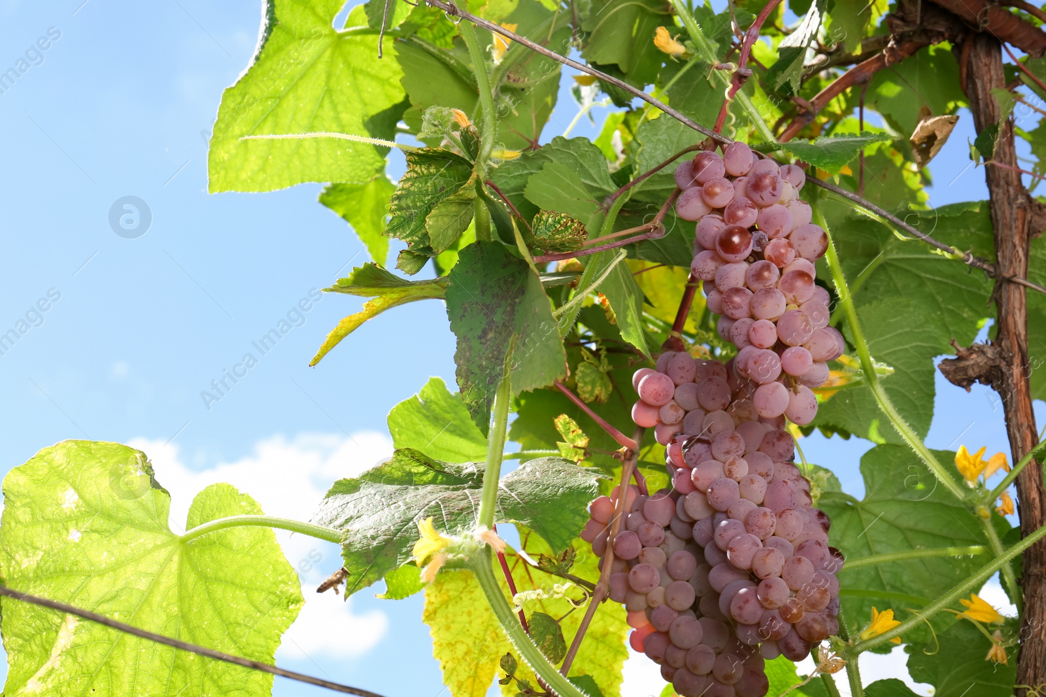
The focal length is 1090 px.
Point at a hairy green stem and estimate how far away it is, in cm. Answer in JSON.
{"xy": [871, 368], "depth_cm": 66.0}
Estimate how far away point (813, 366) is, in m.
0.532
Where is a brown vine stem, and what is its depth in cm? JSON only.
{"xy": [610, 552], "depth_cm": 56.0}
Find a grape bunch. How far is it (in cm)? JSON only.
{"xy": [761, 275], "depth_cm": 52.5}
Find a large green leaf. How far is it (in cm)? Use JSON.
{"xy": [450, 503], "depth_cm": 55.7}
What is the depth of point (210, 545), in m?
0.687
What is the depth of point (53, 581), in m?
0.667
